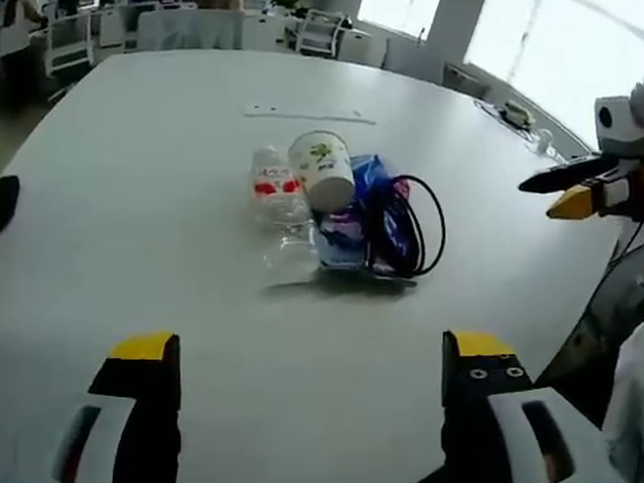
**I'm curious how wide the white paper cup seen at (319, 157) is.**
5.6cm

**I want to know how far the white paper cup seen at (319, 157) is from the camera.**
29.8cm

